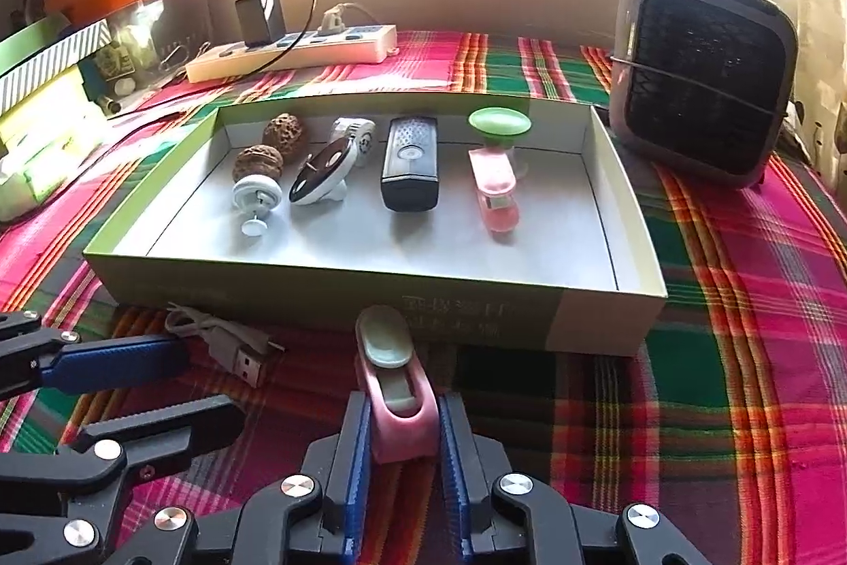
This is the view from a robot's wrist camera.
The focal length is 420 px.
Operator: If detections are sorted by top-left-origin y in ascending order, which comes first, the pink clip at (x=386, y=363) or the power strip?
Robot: The power strip.
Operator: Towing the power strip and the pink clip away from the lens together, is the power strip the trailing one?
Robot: No.
